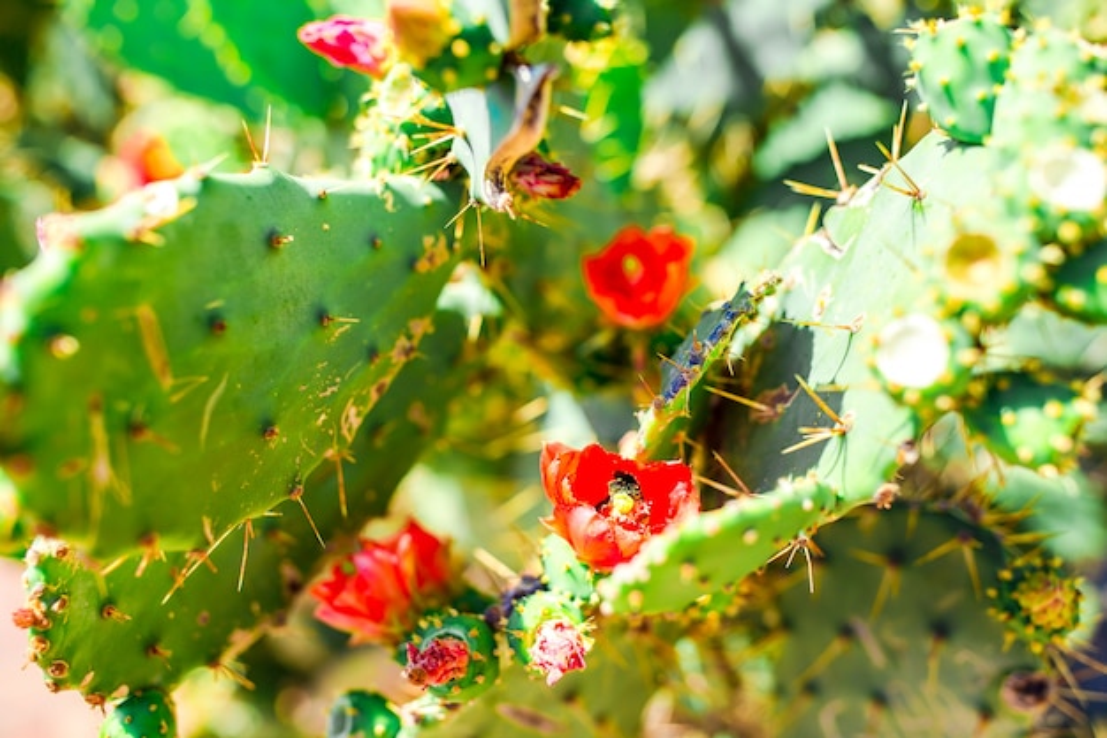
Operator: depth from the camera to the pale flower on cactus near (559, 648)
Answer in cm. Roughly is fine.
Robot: 57 cm.
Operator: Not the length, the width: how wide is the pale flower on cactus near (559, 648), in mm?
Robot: 21 mm.
